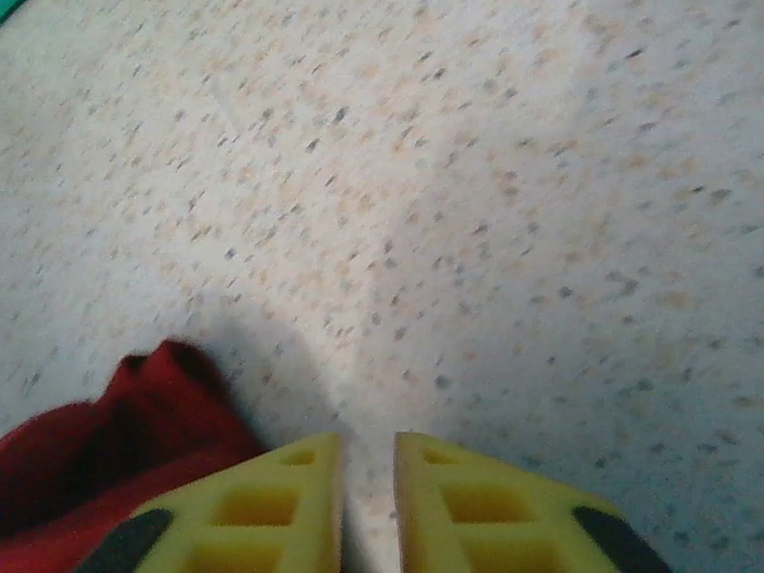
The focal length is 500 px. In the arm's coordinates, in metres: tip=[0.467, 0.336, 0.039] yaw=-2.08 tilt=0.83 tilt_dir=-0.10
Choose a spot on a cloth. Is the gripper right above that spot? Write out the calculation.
Cloth: at (39, 500)
Going straight down, the gripper lands at: (407, 451)
Gap right in the picture ≈ -0.076 m
Gap up in the picture ≈ -0.010 m
Picture right, in the arm's axes = (cos(yaw), sin(yaw)) = (cos(-2.08), sin(-2.08)) = (-0.487, -0.873)
Picture up, in the arm's axes = (-sin(yaw), cos(yaw)) = (0.873, -0.487)
Move = gap right × picture right + gap up × picture up = -0.076 × (-0.487, -0.873) + (-0.010) × (0.873, -0.487) = (0.028, 0.071) m
Goal = tip + move = (0.467, 0.336) + (0.028, 0.071) = (0.495, 0.407) m
Distance to move = √(0.028² + 0.071²) = 0.076 m
Lined up (within 0.02 m)? 0.076 ≥ 0.02, so no
